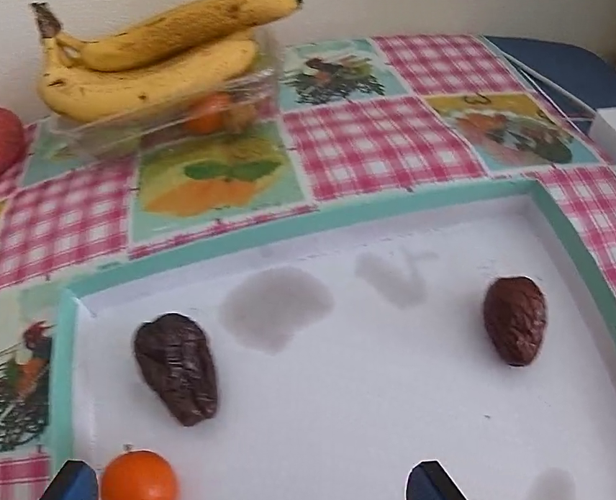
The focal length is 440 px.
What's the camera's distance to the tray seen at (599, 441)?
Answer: 17.6 cm
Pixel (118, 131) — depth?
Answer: 29.3 cm
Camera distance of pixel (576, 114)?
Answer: 36.1 cm
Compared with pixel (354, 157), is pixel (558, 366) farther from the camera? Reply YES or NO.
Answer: NO
